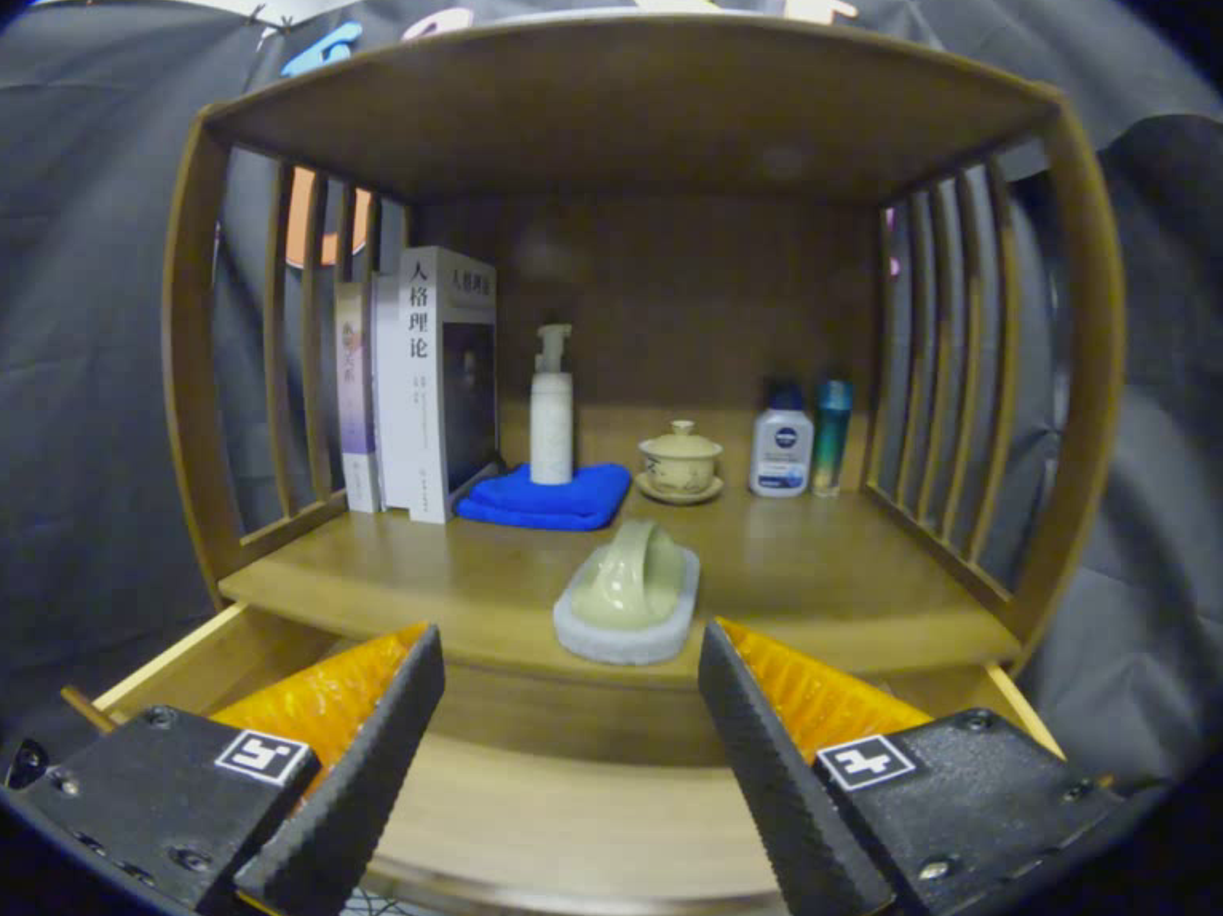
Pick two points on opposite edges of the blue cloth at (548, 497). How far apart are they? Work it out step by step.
True size: about 14.5 cm
Edge pixels: (465, 497), (623, 497)
Apparent size = 623 - 465 = 158 px
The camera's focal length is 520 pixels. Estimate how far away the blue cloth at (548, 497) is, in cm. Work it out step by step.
Depth = focal length * true size / apparent size = 520 * 14.5 / 158 = 47.7 cm
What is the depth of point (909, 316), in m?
0.418
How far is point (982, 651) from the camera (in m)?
0.202
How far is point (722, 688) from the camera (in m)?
0.121
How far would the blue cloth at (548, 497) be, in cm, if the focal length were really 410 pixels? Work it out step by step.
Depth = focal length * true size / apparent size = 410 * 14.5 / 158 = 37.6 cm
